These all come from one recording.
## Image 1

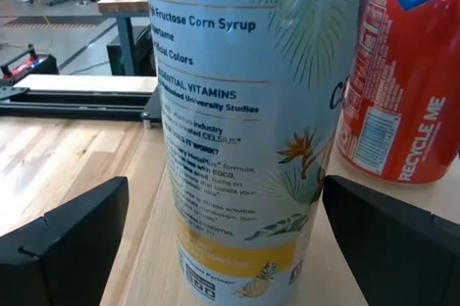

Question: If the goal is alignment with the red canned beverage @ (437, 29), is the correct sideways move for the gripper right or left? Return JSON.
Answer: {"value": "right"}

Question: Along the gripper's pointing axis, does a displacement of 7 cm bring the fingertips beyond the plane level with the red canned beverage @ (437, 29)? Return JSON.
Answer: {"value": true}

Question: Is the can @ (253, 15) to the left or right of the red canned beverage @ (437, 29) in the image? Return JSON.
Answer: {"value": "left"}

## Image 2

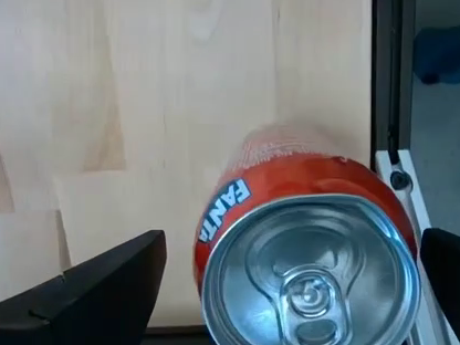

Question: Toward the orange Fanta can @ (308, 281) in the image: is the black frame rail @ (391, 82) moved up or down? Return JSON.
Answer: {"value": "down"}

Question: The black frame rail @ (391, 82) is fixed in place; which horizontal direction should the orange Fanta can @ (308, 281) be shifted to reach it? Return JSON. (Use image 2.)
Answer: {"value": "right"}

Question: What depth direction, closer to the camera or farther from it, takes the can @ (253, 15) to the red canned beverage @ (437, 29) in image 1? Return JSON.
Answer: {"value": "farther"}

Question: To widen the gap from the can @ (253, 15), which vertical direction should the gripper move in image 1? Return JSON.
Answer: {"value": "down"}

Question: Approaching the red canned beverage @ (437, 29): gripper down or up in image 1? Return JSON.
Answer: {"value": "up"}

